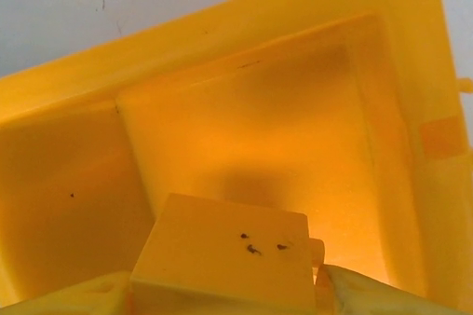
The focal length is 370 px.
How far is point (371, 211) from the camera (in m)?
0.14
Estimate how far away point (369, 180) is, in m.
0.14
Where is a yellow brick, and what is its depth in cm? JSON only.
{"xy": [221, 259], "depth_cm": 8.4}
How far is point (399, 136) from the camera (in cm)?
7.3
